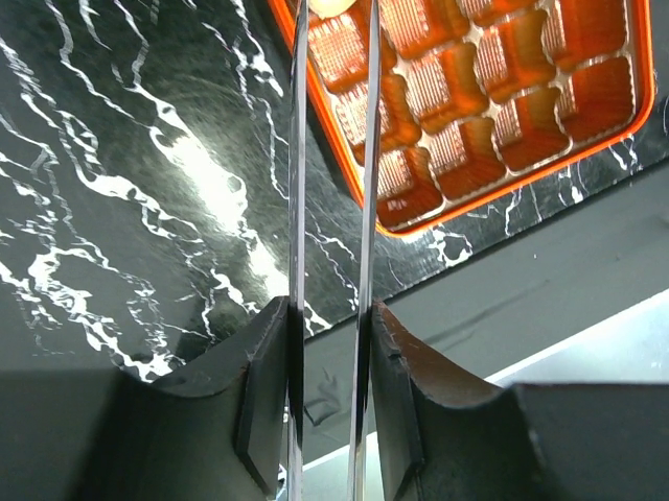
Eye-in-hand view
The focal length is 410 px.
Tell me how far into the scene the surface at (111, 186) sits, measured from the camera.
about 27.0 centimetres
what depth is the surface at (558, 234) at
about 33.1 centimetres
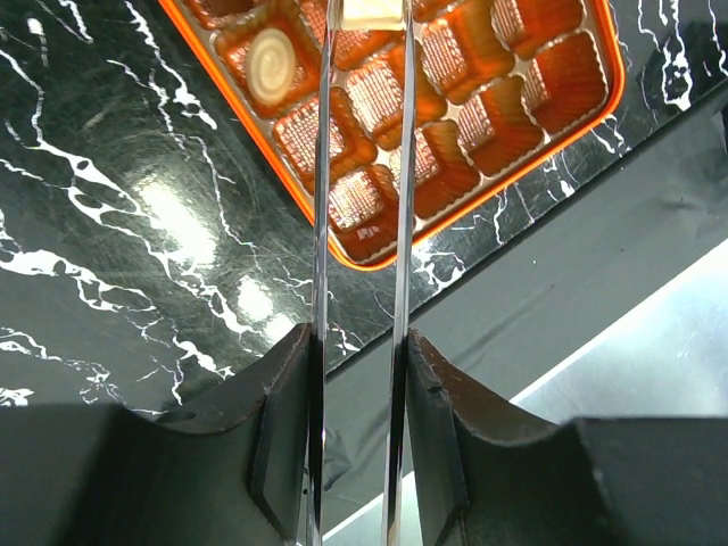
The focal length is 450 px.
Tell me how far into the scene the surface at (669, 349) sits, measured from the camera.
about 40.0 centimetres
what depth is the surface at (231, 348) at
about 29.7 centimetres
